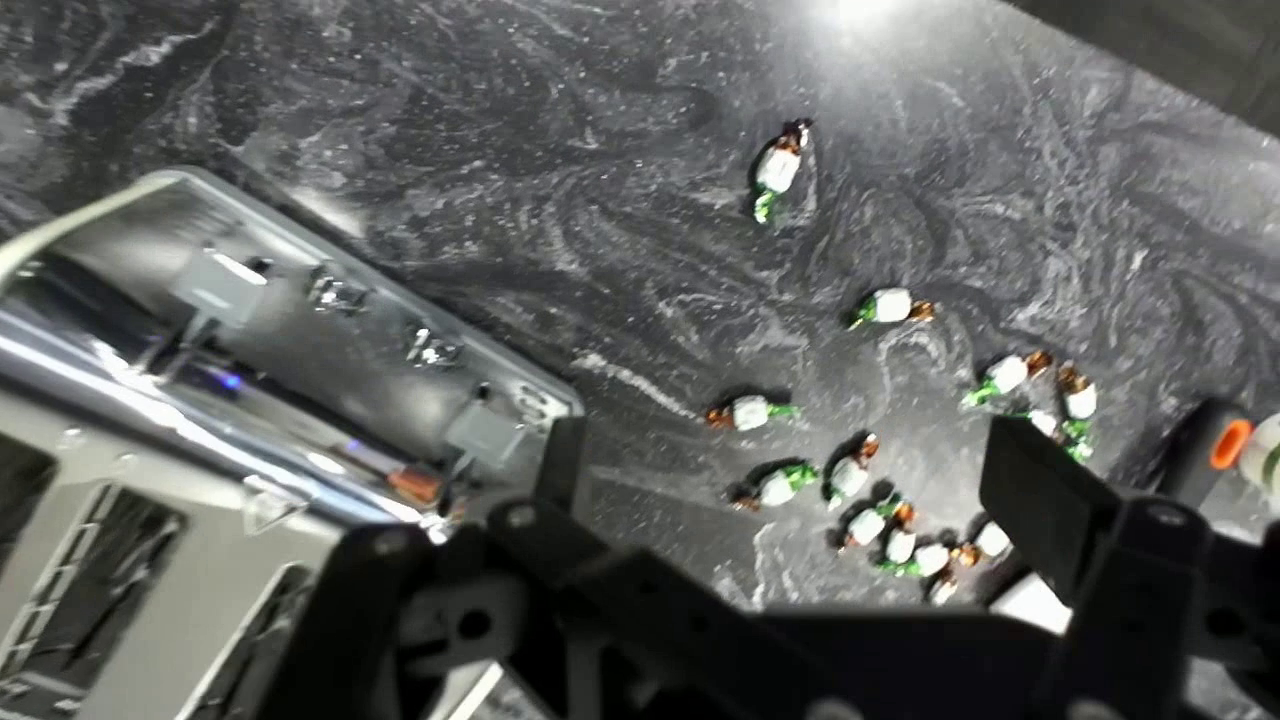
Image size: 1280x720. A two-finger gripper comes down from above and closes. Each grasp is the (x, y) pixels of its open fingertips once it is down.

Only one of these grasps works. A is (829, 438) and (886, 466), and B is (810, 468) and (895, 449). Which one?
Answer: A

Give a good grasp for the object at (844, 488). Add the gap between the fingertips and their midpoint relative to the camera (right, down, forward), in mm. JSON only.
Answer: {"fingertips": [[825, 455], [870, 476]], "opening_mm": 40, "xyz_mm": [144, 73, 522]}

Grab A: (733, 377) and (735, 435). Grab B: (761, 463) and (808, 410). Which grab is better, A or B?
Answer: A

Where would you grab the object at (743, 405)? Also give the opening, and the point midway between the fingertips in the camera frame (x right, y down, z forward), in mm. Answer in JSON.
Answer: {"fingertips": [[753, 430], [754, 378]], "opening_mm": 39, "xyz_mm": [73, 28, 493]}

